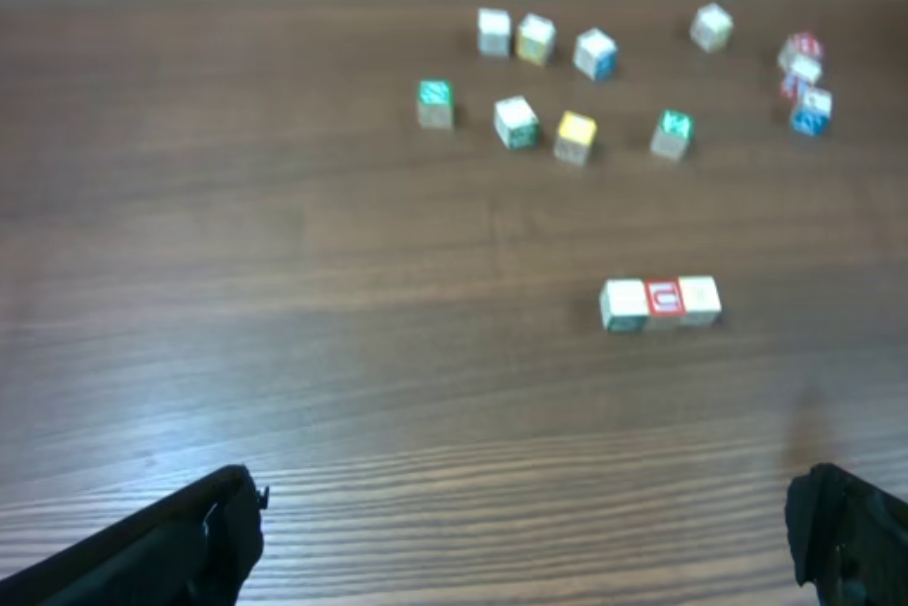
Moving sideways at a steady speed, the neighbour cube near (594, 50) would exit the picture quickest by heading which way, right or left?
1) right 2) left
1)
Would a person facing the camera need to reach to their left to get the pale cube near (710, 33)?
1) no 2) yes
2)
